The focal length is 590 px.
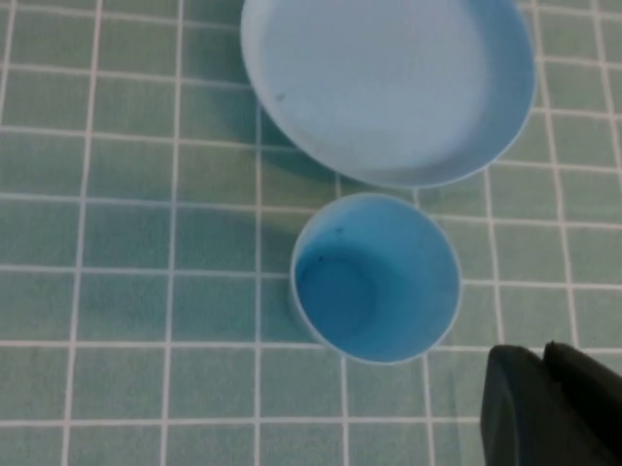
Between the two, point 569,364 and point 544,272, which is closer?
point 569,364

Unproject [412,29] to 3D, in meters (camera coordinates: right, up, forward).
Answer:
(0.070, 0.147, 0.417)

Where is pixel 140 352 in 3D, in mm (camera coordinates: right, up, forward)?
(-97, -64, 335)

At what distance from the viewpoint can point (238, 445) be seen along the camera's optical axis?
0.336 metres

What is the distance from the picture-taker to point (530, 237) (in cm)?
39.5

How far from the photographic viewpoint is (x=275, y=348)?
348 millimetres

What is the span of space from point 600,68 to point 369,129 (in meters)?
0.189

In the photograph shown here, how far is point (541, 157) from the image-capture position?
0.411m

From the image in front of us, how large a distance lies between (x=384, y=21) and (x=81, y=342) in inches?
11.32

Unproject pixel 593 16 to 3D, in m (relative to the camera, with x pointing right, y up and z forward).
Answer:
(0.213, 0.170, 0.453)

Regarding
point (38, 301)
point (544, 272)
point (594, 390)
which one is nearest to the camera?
point (594, 390)

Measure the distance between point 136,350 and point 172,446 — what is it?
0.056 m

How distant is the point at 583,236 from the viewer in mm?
405

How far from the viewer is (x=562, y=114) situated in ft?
1.390

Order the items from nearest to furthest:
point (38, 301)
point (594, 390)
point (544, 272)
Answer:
point (594, 390)
point (38, 301)
point (544, 272)

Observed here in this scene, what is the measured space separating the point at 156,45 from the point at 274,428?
251mm

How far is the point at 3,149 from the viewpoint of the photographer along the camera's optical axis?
34.9cm

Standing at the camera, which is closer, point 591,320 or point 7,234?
point 7,234

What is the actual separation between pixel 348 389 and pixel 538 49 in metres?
0.283

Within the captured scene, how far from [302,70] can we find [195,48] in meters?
0.071

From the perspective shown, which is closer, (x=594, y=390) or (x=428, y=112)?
(x=594, y=390)

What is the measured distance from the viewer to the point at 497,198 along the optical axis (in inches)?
15.60

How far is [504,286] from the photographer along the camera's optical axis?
0.386 metres
